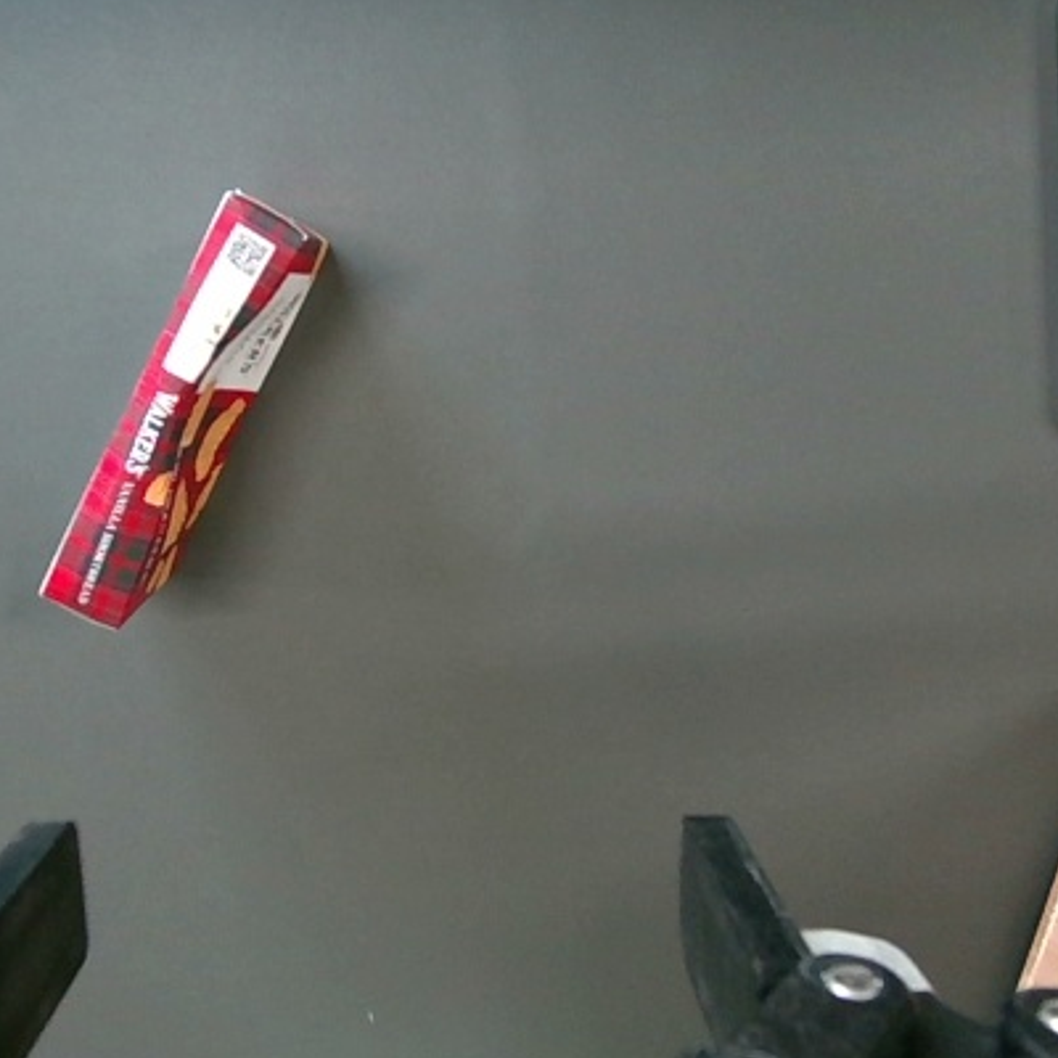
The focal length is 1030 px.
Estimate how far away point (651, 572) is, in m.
0.584
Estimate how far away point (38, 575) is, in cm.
58.4
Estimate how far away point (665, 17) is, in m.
0.533
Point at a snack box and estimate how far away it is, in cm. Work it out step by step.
Pixel: (181, 411)
Opposite edges: (89, 620), (280, 213)
Apparent size = sqrt((280 - 89)^2 + (620 - 213)^2) = 450 px
Real size: about 21.2 cm
Depth = focal length * real size / apparent size = 1030 * 21.2 / 450 = 48.5 cm
